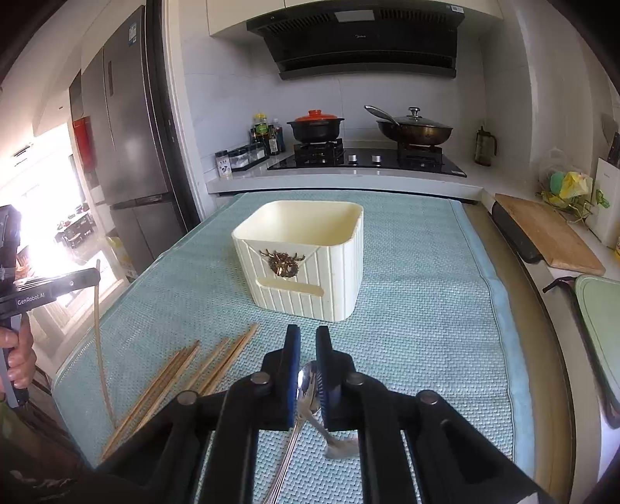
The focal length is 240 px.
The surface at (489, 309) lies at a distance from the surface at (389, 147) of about 107.0 centimeters.
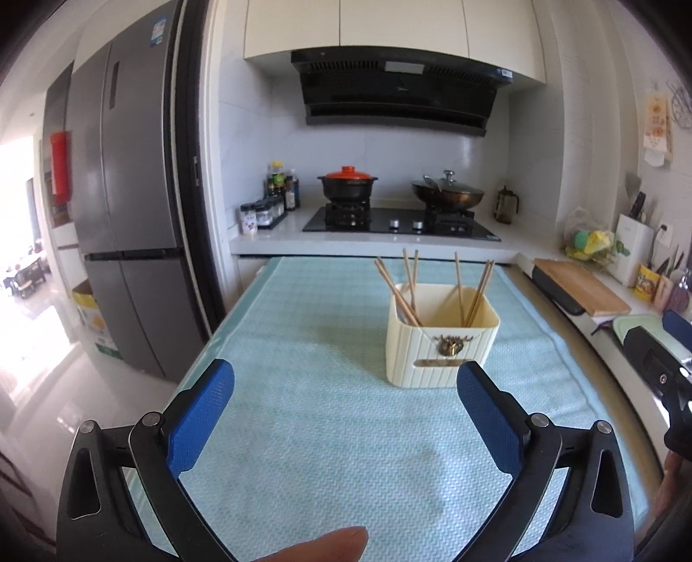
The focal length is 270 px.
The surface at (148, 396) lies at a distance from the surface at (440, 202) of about 176.5 centimeters.
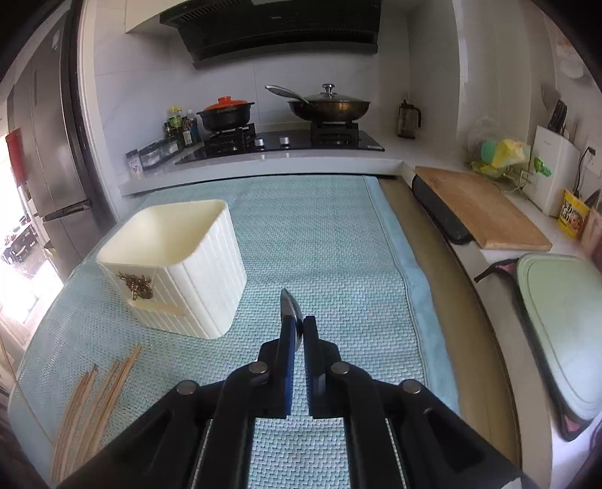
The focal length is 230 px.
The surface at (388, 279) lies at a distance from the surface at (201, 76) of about 130.0 centimeters.
